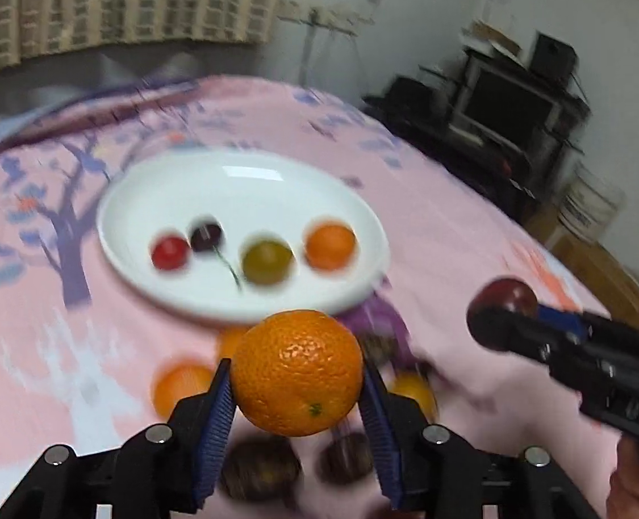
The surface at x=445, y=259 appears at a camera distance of 36.8 centimeters.
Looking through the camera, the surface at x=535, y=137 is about 105.6 centimeters away.
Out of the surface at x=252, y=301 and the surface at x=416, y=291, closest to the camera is the surface at x=252, y=301.
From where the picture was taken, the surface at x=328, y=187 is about 38.5 centimeters away.
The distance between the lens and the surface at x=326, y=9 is 105.3 centimeters.
